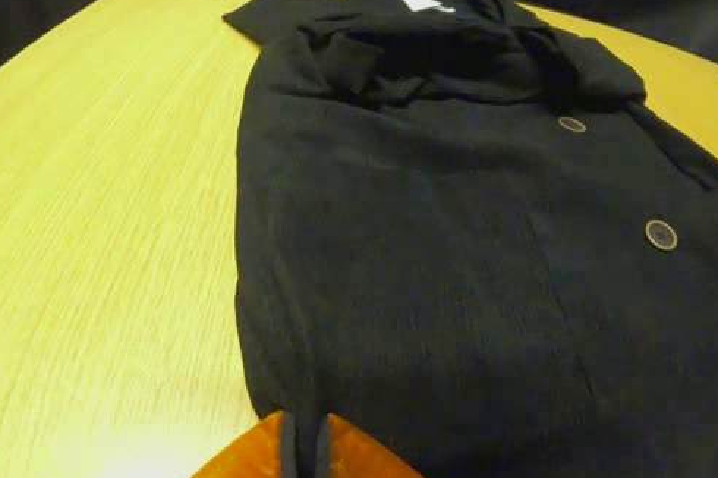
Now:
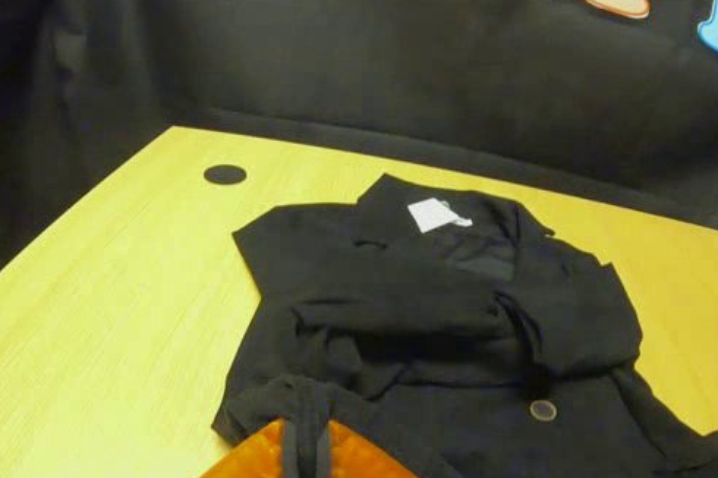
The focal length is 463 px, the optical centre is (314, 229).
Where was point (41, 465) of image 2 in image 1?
[46, 197]
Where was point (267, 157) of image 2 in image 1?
out of view
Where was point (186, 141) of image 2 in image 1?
out of view
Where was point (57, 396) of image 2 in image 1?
[64, 140]
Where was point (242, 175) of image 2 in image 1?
out of view
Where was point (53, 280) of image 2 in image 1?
[49, 72]
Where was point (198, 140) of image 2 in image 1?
out of view
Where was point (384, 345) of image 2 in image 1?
[402, 55]
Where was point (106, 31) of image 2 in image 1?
out of view
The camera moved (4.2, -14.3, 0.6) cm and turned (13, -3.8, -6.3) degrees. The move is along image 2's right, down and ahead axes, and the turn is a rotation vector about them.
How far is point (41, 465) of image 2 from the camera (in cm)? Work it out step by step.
Same point in image 1: (46, 197)
Lens distortion: too large to triangulate
Estimated depth ≈ 20.7 cm
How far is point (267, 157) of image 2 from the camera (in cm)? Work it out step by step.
Same point in image 1: out of view, so can't triangulate
Estimated depth ≈ 62.4 cm
